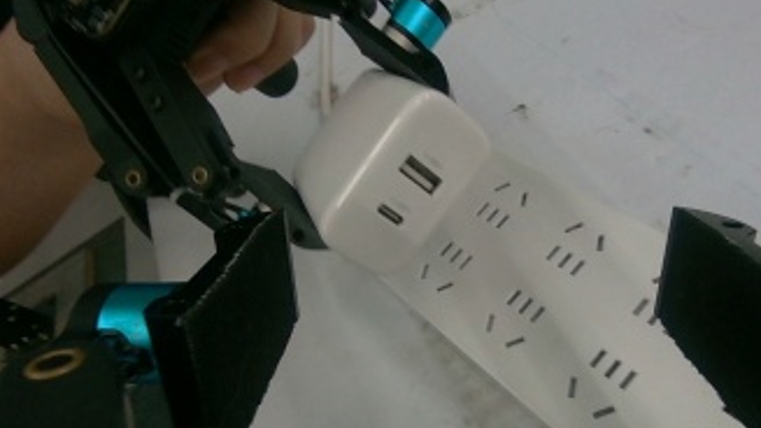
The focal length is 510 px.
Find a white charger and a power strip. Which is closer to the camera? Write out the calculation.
White charger: pixel (394, 157), depth ≈ 12.3 cm
Power strip: pixel (529, 277), depth ≈ 21.0 cm
Compare the depths: 12.3 < 21.0
Answer: white charger
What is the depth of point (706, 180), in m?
0.23
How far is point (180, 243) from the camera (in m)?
0.36
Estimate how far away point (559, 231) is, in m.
0.21
